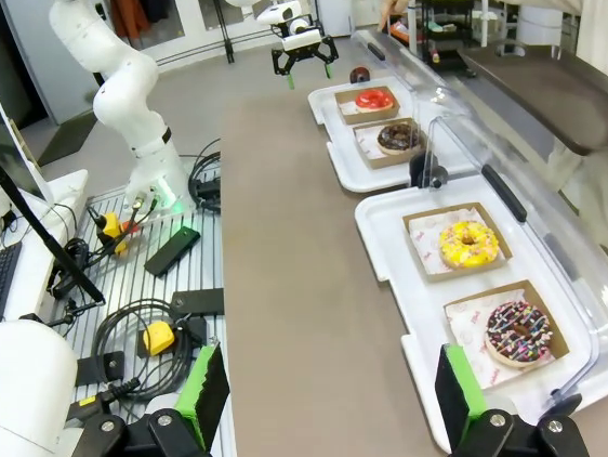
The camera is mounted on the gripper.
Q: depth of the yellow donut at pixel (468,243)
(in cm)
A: 57.0 cm
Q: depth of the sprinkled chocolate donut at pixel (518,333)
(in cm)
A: 43.8 cm
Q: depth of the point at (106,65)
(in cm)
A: 76.6 cm
